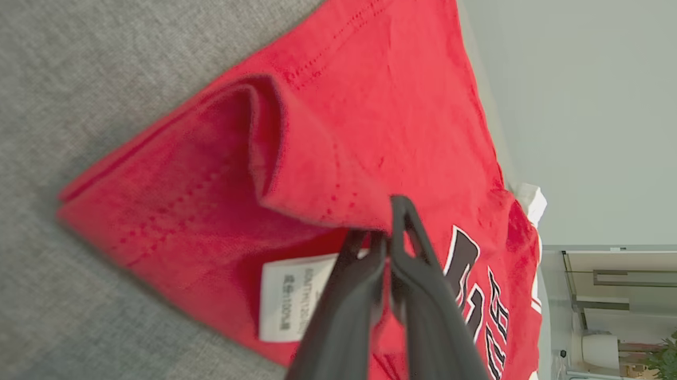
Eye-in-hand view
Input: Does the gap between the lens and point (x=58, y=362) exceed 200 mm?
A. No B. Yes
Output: A.
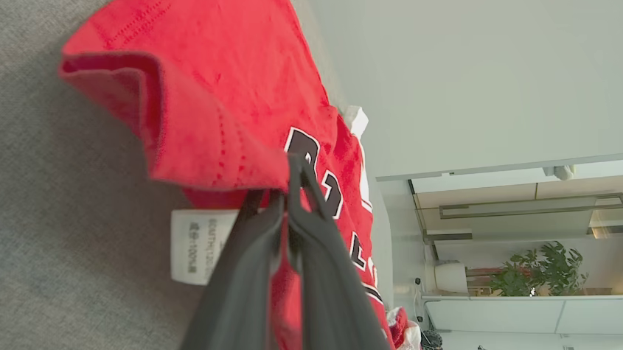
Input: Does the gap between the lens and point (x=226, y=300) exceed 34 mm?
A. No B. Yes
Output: B.
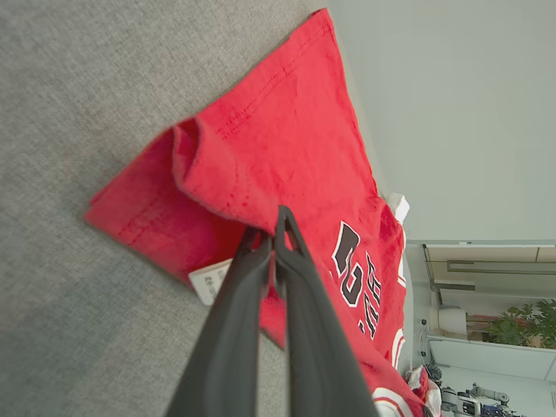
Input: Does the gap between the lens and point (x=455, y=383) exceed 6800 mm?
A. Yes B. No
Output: B.
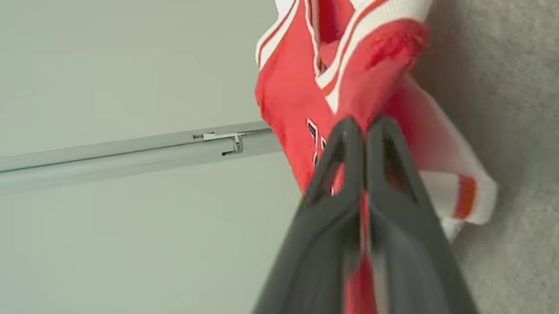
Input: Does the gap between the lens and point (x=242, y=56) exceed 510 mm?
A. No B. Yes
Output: B.
